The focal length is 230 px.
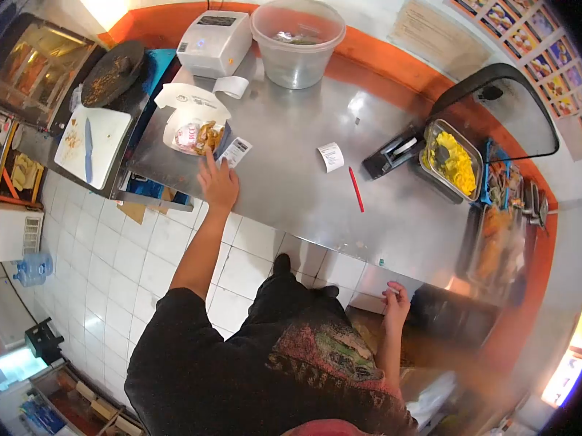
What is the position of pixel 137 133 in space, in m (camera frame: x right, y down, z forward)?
(-0.541, -0.300, 0.616)

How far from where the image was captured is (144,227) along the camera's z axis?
1.393 metres

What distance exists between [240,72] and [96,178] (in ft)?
2.226

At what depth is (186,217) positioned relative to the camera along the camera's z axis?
1407mm

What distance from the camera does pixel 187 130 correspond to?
1.866ft

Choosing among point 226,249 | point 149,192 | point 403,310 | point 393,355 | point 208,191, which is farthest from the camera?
point 226,249

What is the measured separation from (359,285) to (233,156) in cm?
126.3

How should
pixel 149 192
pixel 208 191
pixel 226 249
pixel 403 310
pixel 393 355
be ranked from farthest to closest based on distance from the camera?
pixel 226 249
pixel 149 192
pixel 208 191
pixel 403 310
pixel 393 355

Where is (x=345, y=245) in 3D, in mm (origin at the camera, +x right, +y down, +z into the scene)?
(161, 83, 649)

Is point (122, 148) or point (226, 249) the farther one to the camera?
point (226, 249)

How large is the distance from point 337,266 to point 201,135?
1234 millimetres

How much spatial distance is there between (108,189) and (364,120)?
4.094ft

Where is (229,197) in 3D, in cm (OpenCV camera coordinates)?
(-16.1, -5.3, 57.7)

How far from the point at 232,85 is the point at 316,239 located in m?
0.543

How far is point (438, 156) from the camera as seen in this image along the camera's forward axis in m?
0.662

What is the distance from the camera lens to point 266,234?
1.504m

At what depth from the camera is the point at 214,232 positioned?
520 mm

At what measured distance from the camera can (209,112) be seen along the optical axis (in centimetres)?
61.7

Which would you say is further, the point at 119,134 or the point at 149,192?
the point at 149,192

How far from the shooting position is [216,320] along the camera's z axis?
4.706ft

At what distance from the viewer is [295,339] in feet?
0.942

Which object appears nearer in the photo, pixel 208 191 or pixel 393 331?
pixel 393 331

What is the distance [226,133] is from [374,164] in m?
0.452
